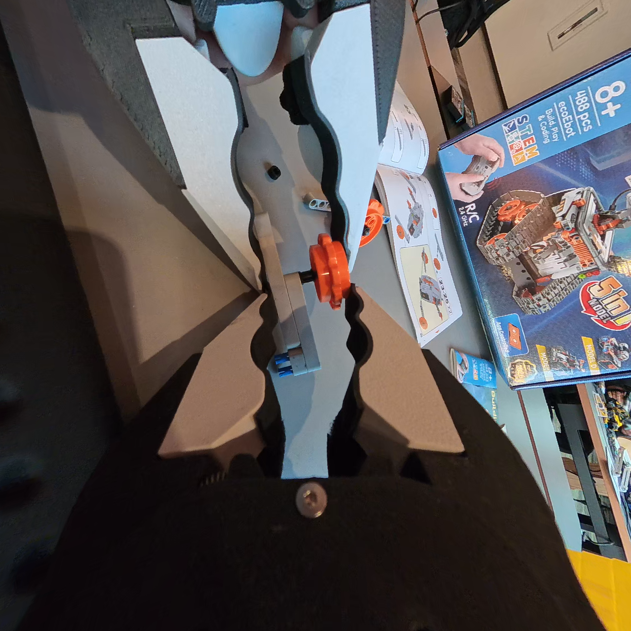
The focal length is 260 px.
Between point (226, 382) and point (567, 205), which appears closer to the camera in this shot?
point (226, 382)

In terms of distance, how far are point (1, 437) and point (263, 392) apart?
0.068 m

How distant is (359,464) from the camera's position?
0.161 meters

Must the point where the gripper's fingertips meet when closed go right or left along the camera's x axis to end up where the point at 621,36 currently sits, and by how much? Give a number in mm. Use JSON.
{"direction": "right", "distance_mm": 5013}

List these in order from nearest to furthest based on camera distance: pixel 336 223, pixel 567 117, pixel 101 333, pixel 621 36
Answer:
pixel 101 333 → pixel 336 223 → pixel 567 117 → pixel 621 36

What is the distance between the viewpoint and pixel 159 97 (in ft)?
0.274

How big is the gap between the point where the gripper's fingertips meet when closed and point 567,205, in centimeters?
32.4

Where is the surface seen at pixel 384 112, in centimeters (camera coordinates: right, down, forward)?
(2.7, -8.0, 10.4)

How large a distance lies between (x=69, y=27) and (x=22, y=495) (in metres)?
0.178

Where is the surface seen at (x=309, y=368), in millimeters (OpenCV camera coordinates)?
(-3, 29, 144)

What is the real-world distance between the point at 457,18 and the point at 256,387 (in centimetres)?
290.0

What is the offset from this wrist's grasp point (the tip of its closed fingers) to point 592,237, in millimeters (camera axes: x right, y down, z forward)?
(298, -70, 130)

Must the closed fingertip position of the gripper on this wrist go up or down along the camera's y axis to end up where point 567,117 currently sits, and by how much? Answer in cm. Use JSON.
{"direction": "up", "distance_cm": 19.3}

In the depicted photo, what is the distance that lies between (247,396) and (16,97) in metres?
0.125

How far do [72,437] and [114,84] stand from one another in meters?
0.106

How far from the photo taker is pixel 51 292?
0.082m

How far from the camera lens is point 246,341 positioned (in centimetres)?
9.6

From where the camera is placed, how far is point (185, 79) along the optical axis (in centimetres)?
8.3

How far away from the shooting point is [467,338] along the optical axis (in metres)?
0.338

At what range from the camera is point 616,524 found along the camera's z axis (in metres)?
1.321

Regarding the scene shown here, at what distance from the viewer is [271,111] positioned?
0.183 m

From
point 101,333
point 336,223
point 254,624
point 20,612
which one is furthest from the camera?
point 336,223

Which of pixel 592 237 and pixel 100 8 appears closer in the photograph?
pixel 100 8

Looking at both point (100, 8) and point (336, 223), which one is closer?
point (100, 8)

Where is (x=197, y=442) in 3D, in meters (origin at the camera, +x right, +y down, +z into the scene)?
(-0.028, 0.031, 0.064)

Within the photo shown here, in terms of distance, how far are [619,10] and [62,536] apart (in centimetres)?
819.3

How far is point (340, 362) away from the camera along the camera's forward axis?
18.5 cm
